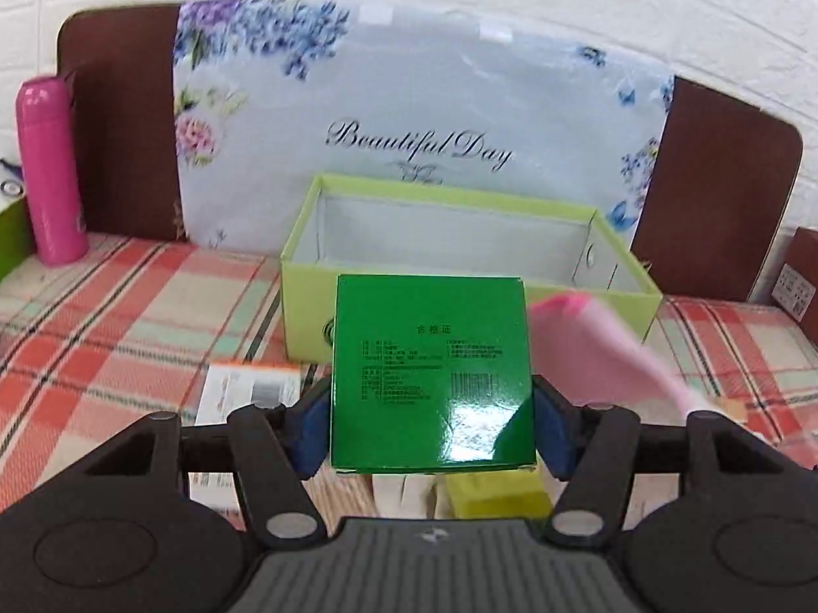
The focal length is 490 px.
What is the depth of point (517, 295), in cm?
14.7
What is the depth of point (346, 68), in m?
0.403
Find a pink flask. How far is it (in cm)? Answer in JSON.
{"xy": [43, 100], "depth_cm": 33.4}
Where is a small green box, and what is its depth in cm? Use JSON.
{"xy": [431, 379], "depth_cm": 13.4}
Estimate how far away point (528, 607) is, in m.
0.044
